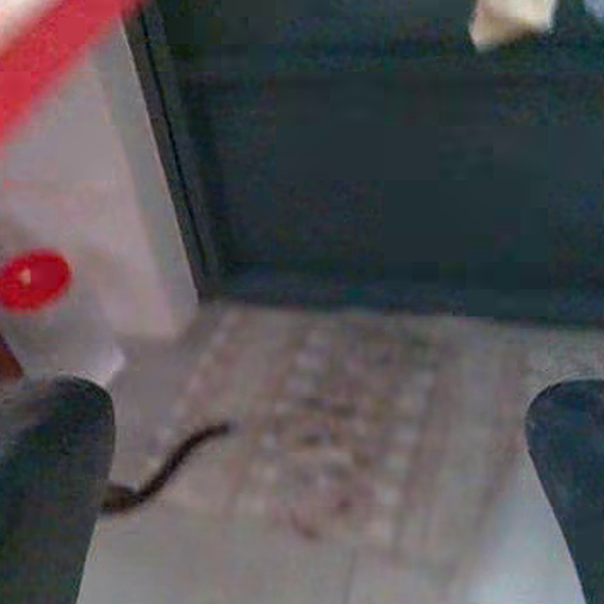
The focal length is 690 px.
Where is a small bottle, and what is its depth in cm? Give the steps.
Position in the image: (50, 320)
Edge pixels: (13, 350), (93, 300)
Apparent size = sqrt((93 - 13)**2 + (350 - 300)**2) = 94 px
Real size ~ 12.7 cm
Depth = focal length * real size / apparent size = 690 * 12.7 / 94 = 93.2 cm
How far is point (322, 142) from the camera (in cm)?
88.2
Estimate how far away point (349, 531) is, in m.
0.812
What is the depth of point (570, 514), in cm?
8.9
